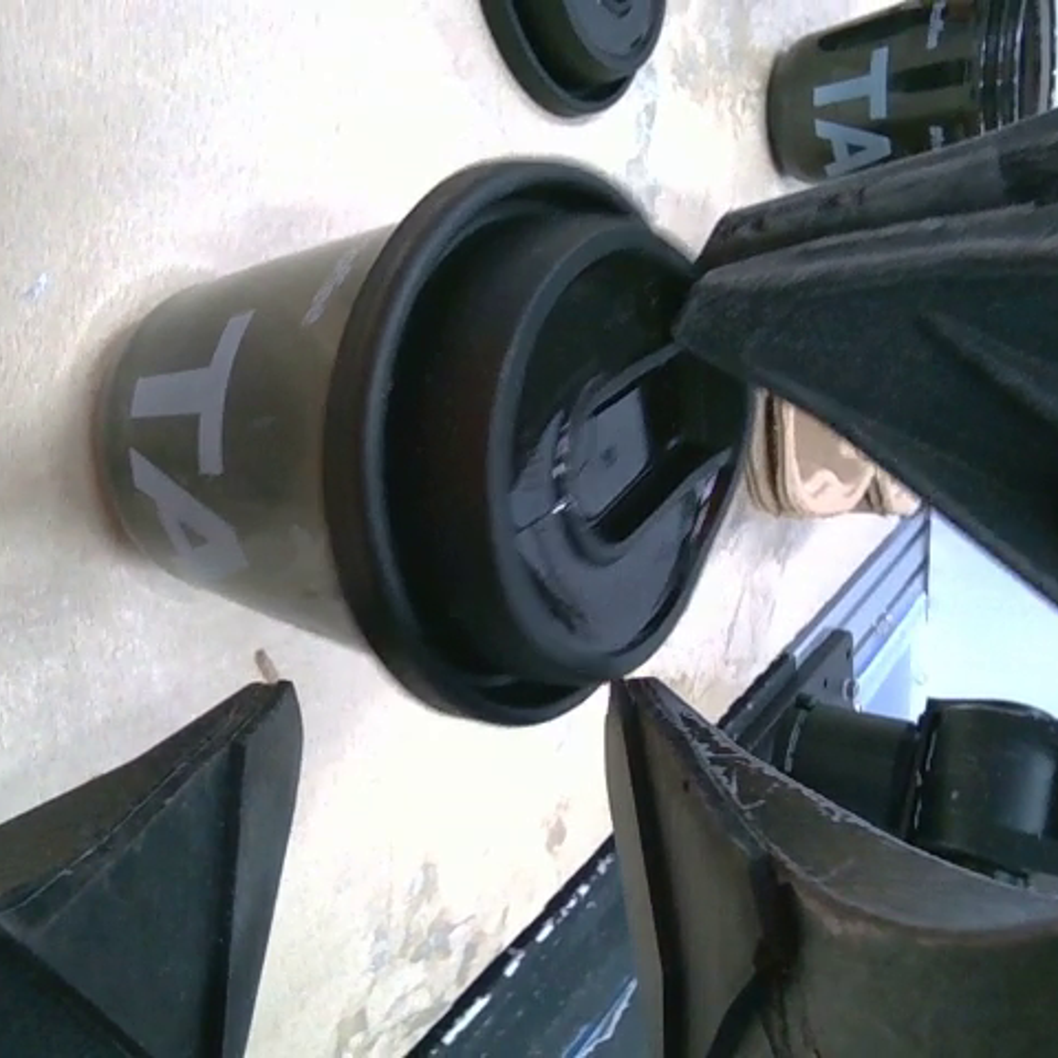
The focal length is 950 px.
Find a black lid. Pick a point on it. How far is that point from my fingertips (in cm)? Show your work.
Where the fingertips would meet: at (455, 698), depth ~ 14.8 cm
Black lid: at (534, 435), depth ~ 13.1 cm
Forward = object depth - fingertip depth = 13.1 - 14.8 = -1.7 cm
Right of the fingertips ~ 1.2 cm
Down from the fingertips ~ -3.9 cm
Distance = sqrt(forward**2 + right**2 + down**2) = sqrt((-1.7)**2 + 1.2**2 + (-3.9)**2) = 4.4 cm
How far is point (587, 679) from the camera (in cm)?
14.5
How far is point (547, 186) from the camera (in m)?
0.140
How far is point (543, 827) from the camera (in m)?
0.341
